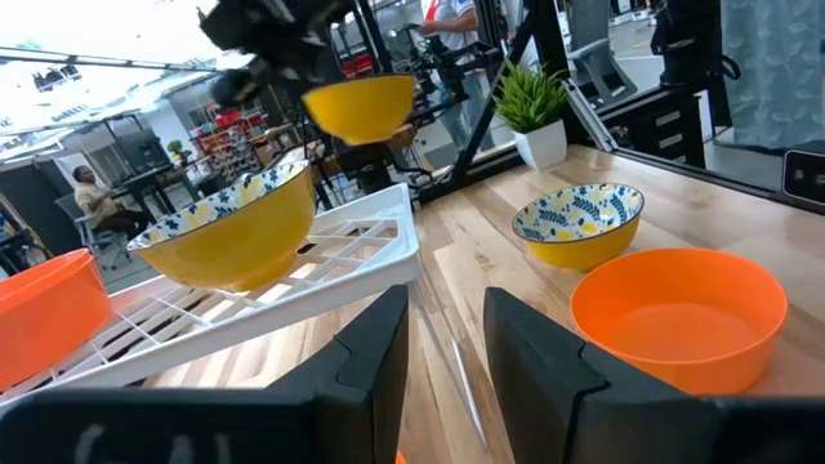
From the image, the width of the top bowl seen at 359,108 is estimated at 0.063 metres.
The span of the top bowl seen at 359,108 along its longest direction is 0.105 metres.
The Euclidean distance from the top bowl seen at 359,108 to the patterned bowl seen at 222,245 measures 0.232 metres.
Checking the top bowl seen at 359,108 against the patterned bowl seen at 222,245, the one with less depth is the patterned bowl.
